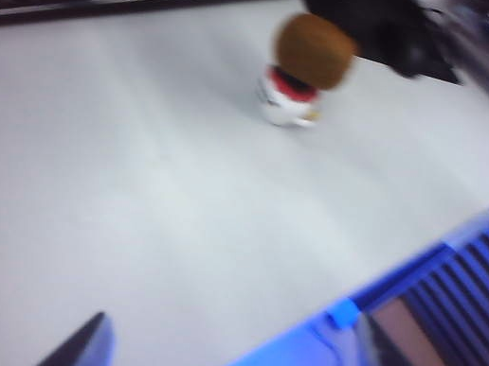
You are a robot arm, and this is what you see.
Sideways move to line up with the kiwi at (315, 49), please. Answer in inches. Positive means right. 1.5
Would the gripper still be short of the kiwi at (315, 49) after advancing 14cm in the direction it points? Yes
